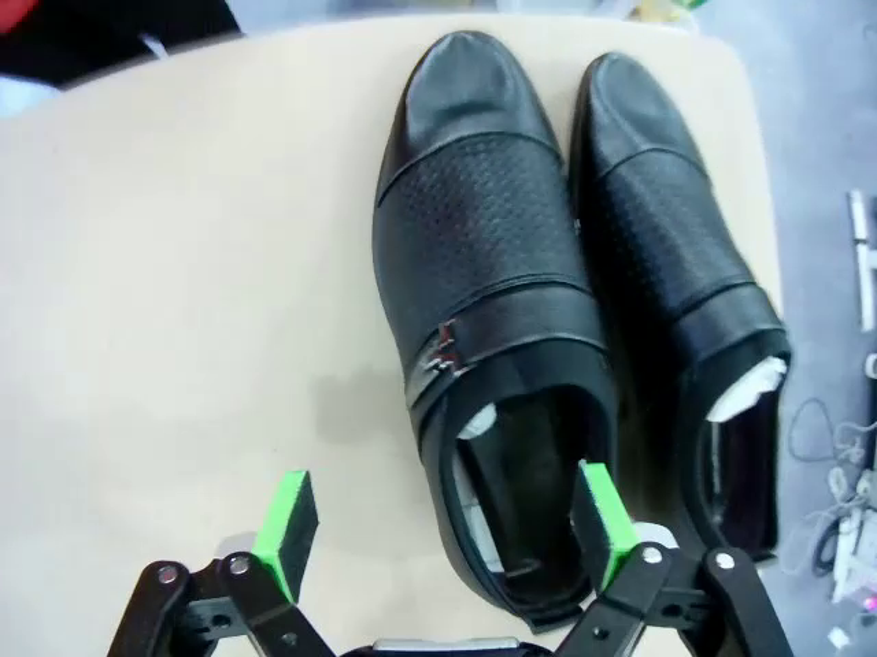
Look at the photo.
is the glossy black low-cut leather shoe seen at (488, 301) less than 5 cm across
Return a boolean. False
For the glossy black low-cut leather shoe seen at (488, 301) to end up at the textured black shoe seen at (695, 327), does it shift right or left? right
